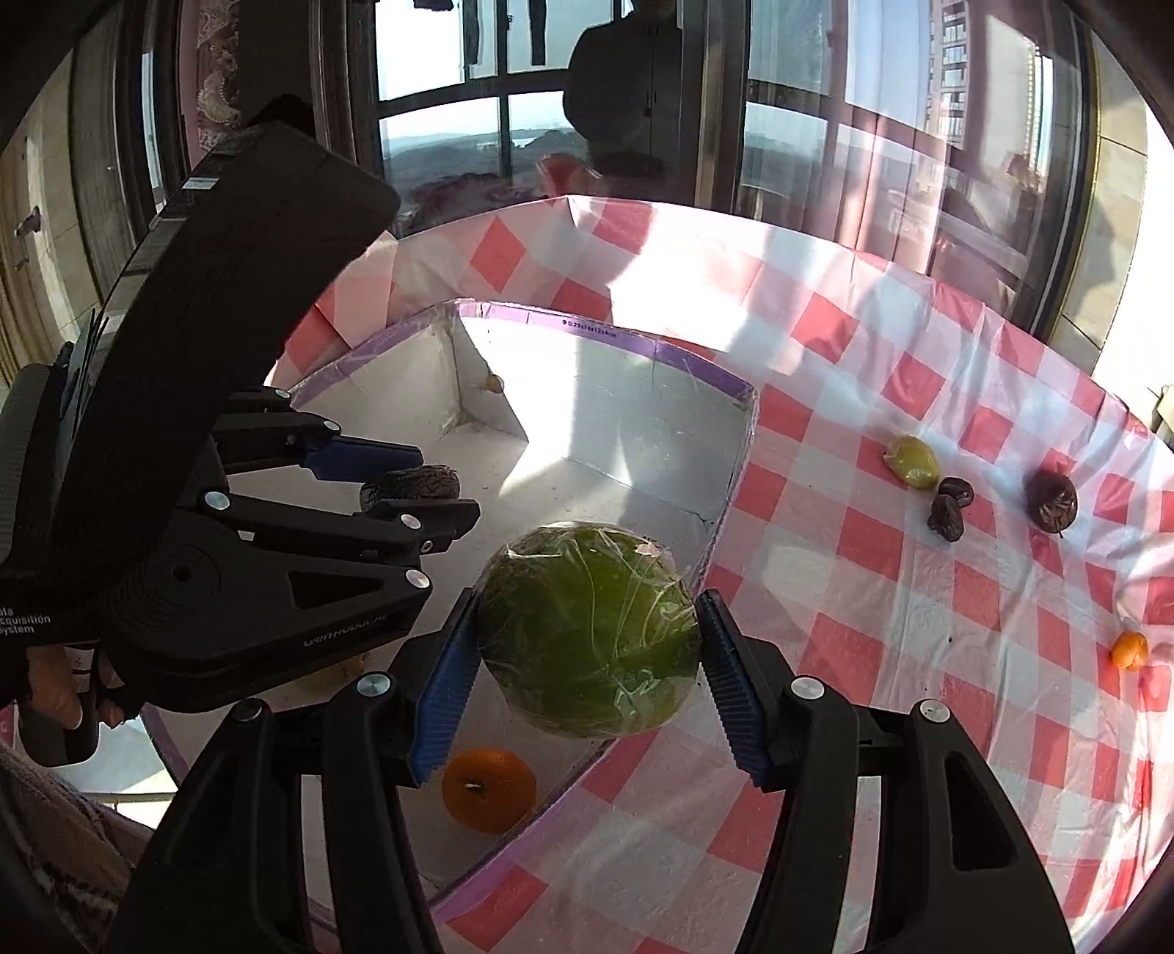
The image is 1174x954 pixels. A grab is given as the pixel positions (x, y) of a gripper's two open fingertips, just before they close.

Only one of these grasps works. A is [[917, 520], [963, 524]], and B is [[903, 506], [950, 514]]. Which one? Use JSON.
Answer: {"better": "A", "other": "blocked"}

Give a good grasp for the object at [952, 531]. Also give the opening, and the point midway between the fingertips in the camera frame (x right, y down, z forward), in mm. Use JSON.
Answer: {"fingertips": [[919, 511], [963, 538]], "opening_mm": 50, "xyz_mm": [303, 32, 301]}

